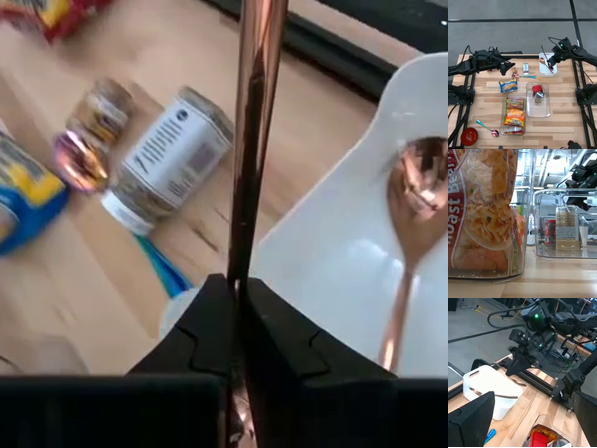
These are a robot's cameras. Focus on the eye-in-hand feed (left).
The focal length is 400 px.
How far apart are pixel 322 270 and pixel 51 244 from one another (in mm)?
243

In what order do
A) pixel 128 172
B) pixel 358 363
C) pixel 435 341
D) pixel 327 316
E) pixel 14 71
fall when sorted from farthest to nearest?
pixel 14 71, pixel 128 172, pixel 327 316, pixel 435 341, pixel 358 363

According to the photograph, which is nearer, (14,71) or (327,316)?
(327,316)

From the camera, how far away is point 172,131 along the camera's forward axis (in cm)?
28.7

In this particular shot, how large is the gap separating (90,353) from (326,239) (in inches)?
7.90

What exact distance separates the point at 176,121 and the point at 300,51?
0.355 ft

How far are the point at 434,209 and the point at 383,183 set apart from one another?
3.4 cm

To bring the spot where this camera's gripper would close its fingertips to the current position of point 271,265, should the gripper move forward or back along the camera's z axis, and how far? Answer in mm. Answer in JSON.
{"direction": "forward", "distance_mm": 138}

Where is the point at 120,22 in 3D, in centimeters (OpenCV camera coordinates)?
(-10.7, -20.8, 41.0)

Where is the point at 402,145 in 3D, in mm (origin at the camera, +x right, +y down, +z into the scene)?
(103, -46, 239)

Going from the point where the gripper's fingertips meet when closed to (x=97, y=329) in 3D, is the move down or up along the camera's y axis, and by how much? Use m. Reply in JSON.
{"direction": "down", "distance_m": 0.064}

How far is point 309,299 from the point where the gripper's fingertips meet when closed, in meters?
0.157

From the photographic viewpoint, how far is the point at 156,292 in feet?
1.000

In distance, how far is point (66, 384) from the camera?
0.111ft

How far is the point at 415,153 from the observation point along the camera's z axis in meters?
0.236

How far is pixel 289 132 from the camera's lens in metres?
0.300

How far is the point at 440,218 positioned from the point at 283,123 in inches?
5.01

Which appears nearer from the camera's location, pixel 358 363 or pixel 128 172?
pixel 358 363

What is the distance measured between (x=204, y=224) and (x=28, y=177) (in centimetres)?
17.6

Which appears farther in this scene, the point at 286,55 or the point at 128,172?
the point at 286,55

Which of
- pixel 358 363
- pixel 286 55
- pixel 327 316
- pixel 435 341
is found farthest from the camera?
pixel 286 55

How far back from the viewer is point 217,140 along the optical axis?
0.293 metres

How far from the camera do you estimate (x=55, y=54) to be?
0.438 meters

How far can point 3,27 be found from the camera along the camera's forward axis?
499 mm

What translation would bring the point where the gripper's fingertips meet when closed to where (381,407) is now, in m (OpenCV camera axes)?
(0.011, -0.002, -0.071)

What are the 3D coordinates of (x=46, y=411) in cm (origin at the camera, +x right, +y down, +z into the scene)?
(-1.5, 1.6, 3.3)

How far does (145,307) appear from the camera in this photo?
30.4 centimetres
